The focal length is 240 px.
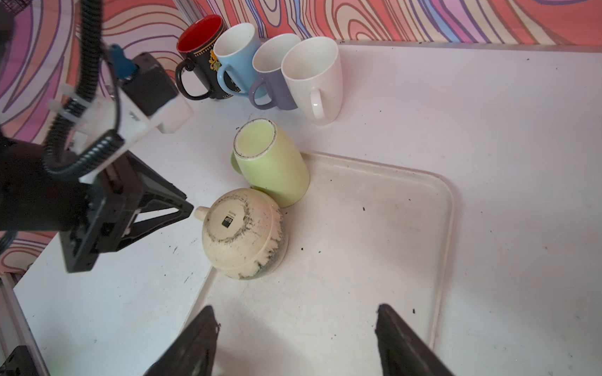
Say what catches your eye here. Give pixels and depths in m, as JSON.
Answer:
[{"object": "tray", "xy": [446, 206], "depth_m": 0.283}]

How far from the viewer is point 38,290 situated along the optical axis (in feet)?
1.42

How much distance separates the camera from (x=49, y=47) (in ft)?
1.47

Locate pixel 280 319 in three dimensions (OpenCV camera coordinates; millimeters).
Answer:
(-25, 147, 283)

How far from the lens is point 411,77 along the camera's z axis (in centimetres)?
38.6

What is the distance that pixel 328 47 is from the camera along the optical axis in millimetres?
327

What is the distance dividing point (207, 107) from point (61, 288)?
0.42 metres

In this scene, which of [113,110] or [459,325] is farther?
[459,325]

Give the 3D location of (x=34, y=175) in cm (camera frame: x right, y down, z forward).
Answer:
(-17.0, -0.8, 14.4)

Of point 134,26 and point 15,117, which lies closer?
point 15,117

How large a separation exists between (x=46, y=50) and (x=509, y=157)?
803 mm

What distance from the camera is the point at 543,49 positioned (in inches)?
13.61

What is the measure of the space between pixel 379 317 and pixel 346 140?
11.84 inches

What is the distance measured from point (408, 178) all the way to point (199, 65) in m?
0.42

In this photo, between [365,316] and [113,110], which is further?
[365,316]

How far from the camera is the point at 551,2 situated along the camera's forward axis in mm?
326

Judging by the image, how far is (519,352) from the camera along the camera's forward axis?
0.22 metres

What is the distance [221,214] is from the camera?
0.26 m
